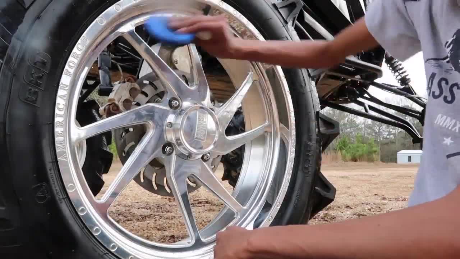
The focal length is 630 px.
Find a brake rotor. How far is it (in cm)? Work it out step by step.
Location: (136, 133)
Opposite edges: (143, 76), (156, 193)
Apparent size = √((156 - 143)² + (193 - 76)²) = 118 px
Physical size ≈ 31.0 cm
Distance from the camera = focal length × physical size / apparent size = 630 × 31.0 / 118 = 165.5 cm
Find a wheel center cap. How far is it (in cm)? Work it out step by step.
Location: (198, 130)
Opposite edges: (195, 155), (201, 106)
Apparent size = √((201 - 195)² + (155 - 106)²) = 49 px
Physical size ≈ 11.6 cm
Distance from the camera = focal length × physical size / apparent size = 630 × 11.6 / 49 = 149.1 cm
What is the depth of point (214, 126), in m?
1.515
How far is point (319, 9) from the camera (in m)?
1.941
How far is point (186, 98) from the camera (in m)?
1.491
